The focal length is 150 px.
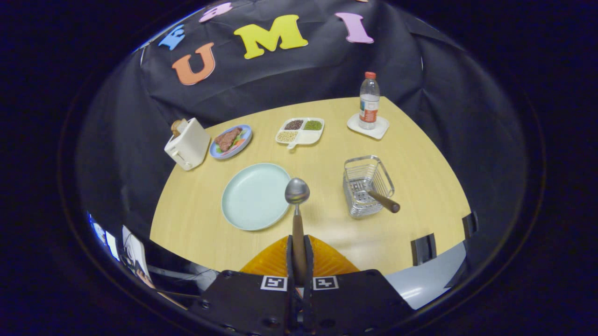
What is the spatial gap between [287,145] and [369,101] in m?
0.313

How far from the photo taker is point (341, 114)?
0.568 m

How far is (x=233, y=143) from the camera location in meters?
0.554

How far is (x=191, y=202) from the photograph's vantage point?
0.406 meters

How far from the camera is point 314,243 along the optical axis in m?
0.121

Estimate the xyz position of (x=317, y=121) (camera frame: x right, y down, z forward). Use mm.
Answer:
(53, -220, 537)

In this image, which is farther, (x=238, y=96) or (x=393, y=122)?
(x=238, y=96)

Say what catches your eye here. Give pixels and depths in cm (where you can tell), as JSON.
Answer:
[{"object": "spoon", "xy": [297, 200]}, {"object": "plate", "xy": [255, 199], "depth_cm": 36.5}, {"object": "holder", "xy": [367, 186], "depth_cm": 31.9}, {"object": "fork", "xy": [380, 199]}]

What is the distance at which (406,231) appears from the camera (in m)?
0.231

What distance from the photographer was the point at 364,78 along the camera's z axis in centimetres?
67.1

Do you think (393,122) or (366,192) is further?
(393,122)

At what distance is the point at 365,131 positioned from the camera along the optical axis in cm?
45.1

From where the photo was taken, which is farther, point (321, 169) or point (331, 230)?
point (321, 169)

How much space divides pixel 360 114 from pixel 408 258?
0.482 m

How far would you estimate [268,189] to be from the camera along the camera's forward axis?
0.375 m

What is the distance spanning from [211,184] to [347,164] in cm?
43.7

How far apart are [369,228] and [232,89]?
0.970 m

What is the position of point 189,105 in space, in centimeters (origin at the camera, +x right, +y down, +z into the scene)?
(-74.0, -50.1, 66.7)
